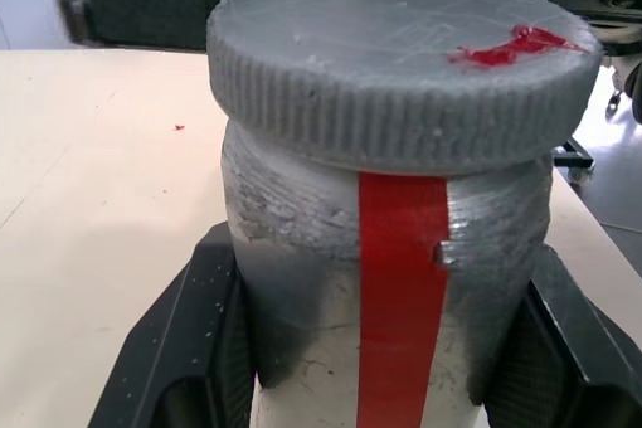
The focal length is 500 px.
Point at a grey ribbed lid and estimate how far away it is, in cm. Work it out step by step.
Location: (389, 38)
Edges: (209, 60), (591, 85)
Span in pixels = √((591 − 209)² + (85 − 60)²) = 383 px
Physical span ≈ 4.4 cm
Distance from the camera = focal length × physical span / span in pixels = 500 × 4.4 / 383 = 5.7 cm
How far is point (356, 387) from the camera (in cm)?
6.6
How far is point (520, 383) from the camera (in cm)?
6.8
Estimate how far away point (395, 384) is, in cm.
6.5
